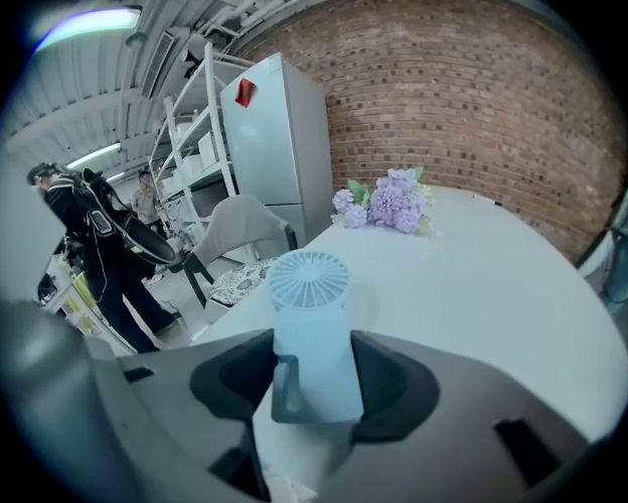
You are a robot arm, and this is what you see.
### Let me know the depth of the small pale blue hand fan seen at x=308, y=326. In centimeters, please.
I'd estimate 9.8 cm.

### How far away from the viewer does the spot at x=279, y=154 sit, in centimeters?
The spot at x=279, y=154 sits about 72.8 cm away.

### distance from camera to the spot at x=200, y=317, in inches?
41.3 in or so.

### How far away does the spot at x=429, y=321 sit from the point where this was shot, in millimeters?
The camera is 109 mm from the spot at x=429, y=321.

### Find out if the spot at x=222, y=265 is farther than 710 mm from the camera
Yes

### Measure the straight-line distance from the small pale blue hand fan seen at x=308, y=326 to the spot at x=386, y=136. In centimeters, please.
Close to 129.5 cm.

